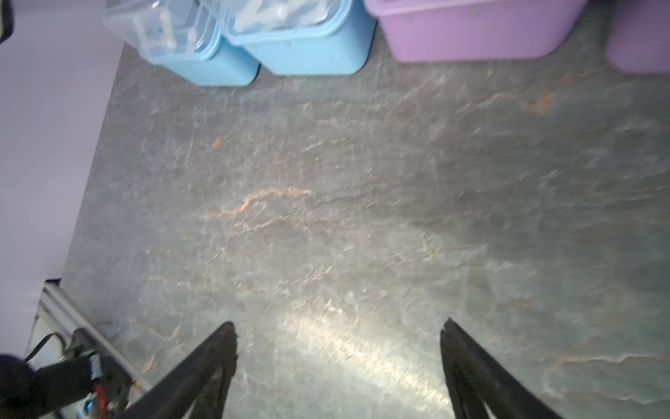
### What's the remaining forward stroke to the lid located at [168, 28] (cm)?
About 25.8 centimetres

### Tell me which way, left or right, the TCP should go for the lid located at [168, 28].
Left

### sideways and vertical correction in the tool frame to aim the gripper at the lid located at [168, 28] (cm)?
Left by 19.3 centimetres, up by 13.6 centimetres

